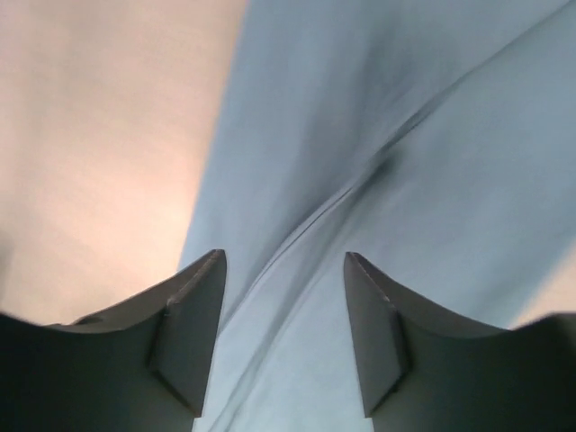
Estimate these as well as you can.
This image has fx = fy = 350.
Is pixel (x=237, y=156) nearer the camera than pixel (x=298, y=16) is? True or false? false
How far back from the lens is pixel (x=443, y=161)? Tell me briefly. The z-distance from the camera to pixel (x=443, y=161) is 205 mm.
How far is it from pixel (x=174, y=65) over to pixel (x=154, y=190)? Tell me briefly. The distance from pixel (x=174, y=65) to pixel (x=154, y=190) is 93 mm.
